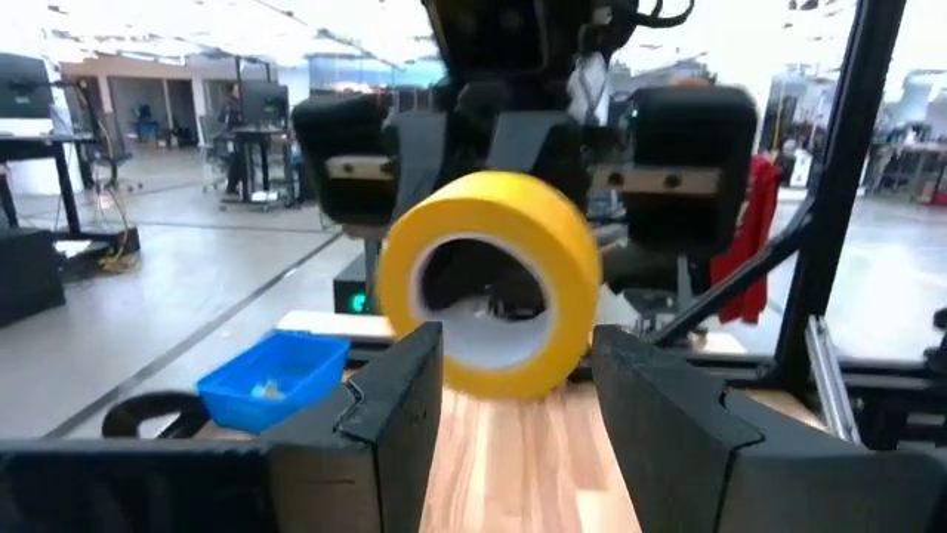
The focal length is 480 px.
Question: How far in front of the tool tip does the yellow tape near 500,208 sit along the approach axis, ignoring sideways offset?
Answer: Approx. 1.5 centimetres

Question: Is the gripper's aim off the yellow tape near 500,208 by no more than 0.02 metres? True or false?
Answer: False

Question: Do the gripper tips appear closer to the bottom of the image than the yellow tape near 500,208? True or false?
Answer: True

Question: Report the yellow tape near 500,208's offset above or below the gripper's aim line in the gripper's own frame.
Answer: 3.1 centimetres up

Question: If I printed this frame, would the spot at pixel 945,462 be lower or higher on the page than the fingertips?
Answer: Lower

